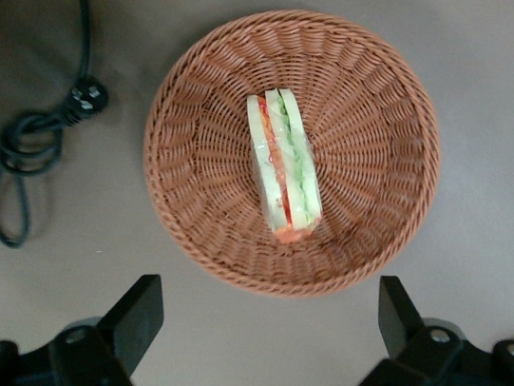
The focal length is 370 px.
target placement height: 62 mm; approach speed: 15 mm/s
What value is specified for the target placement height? 62 mm
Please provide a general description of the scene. A round, brown wicker basket containing a sandwich rests on a plain, light grey surface. A coiled black cable with a plug lies towards the upper left. Two black gripper fingers are visible along the lower edge of the view.
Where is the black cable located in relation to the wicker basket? The black cable lies on the surface to the left of the basket.
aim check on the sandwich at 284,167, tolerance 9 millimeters No.
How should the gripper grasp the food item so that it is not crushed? Gently, by its sides, with light pressure.
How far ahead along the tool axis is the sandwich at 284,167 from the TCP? To be level with the sandwich at 284,167, the gripper must still advance 164 millimeters.
